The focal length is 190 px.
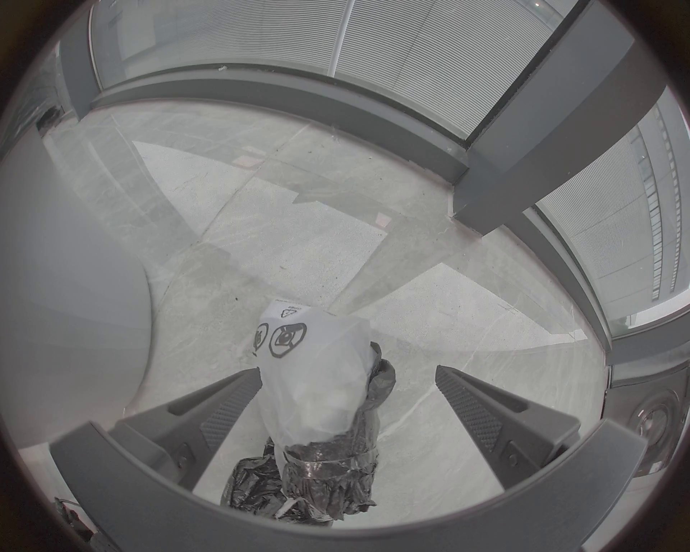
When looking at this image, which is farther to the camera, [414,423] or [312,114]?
[312,114]

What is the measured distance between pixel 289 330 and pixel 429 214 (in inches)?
9.44

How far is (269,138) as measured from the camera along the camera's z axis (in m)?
0.228

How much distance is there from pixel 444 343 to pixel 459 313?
44 mm

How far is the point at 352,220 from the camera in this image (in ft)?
0.681

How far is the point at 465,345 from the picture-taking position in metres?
0.190

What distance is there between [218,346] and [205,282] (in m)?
0.060

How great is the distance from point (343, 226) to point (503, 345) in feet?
0.886

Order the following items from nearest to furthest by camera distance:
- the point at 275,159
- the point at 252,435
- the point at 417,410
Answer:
1. the point at 252,435
2. the point at 417,410
3. the point at 275,159

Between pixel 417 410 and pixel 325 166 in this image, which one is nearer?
pixel 417 410

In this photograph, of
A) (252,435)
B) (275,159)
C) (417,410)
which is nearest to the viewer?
(252,435)

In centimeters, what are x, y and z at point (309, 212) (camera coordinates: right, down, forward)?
(-3.8, -7.2, 19.8)

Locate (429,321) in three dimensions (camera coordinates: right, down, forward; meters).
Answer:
(0.093, 0.048, 0.188)

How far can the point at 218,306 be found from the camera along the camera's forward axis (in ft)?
0.478

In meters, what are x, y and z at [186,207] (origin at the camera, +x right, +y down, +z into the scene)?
(-0.179, -0.080, 0.165)

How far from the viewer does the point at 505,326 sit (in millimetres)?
213

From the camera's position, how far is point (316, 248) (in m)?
0.186

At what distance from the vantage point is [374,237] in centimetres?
20.7

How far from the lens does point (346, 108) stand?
0.239 meters

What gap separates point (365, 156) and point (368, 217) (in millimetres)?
122

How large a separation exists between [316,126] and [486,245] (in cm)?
33.9

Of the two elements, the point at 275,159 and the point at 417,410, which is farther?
the point at 275,159

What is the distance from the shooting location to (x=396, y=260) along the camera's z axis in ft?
0.669
